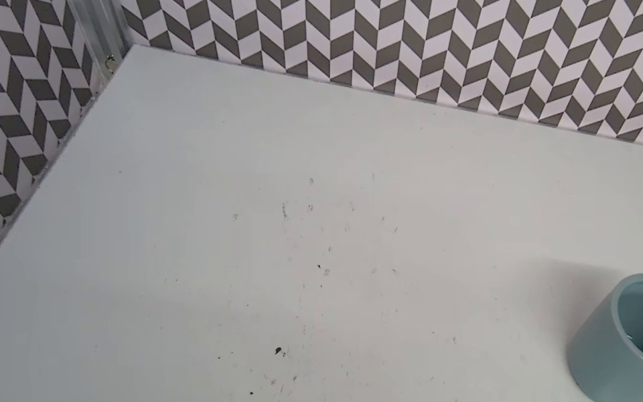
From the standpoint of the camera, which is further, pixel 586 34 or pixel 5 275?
pixel 586 34

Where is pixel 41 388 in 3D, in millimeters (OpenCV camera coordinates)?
(-185, 120, 318)

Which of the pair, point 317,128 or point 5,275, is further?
point 317,128

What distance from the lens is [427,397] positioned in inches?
11.96

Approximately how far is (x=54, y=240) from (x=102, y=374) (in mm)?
128

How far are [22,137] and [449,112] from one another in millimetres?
421

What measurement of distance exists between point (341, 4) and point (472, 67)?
0.497 feet

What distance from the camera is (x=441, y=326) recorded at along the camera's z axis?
34.3 cm

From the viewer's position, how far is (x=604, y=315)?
0.28m

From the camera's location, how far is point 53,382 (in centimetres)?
32.0

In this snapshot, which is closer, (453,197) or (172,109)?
(453,197)

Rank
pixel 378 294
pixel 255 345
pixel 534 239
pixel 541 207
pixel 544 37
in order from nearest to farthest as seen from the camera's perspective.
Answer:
pixel 255 345, pixel 378 294, pixel 534 239, pixel 541 207, pixel 544 37

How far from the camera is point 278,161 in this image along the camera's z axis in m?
0.47

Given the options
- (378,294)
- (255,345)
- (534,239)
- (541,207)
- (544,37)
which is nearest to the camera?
(255,345)

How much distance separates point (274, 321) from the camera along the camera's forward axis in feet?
1.14

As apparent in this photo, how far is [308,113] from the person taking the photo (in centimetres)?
52.6

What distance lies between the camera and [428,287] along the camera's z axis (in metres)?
0.37

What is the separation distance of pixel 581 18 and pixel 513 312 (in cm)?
30.1

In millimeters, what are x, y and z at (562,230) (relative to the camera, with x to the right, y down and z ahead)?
(240, 26, 417)

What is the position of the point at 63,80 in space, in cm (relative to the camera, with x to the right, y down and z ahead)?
(-24.2, -10.0, 52.1)

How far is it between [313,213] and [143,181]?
6.10 inches

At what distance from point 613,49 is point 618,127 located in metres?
0.09

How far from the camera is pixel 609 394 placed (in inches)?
11.15
